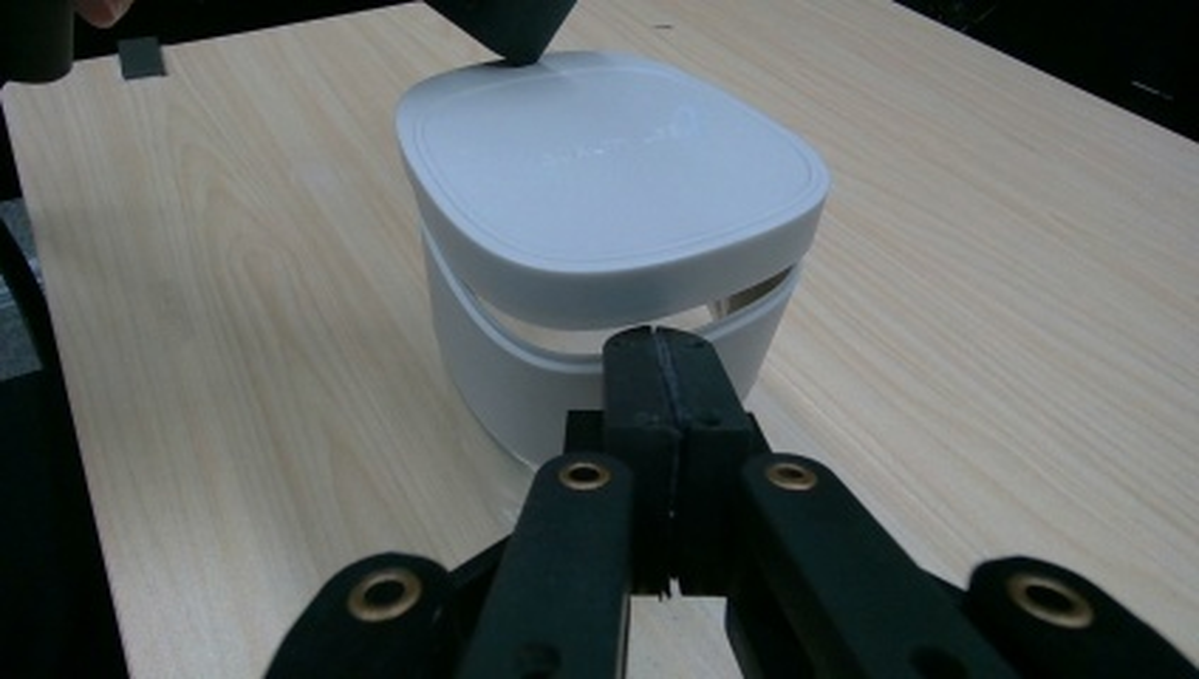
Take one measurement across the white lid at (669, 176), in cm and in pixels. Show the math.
Physical span ~ 8.1 cm
Opposite edges: (421, 214), (815, 154)
Apparent span = sqrt((815 - 421)**2 + (214 - 154)**2) = 399 px
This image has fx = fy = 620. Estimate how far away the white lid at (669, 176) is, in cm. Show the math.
Distance = focal length * physical span / apparent span = 620 * 8.1 / 399 = 12.6 cm
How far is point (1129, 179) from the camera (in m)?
0.36
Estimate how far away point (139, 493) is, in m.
0.19
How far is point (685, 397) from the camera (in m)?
0.08
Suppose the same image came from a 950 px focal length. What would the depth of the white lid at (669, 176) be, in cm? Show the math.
Distance = focal length * physical span / apparent span = 950 * 8.1 / 399 = 19.3 cm
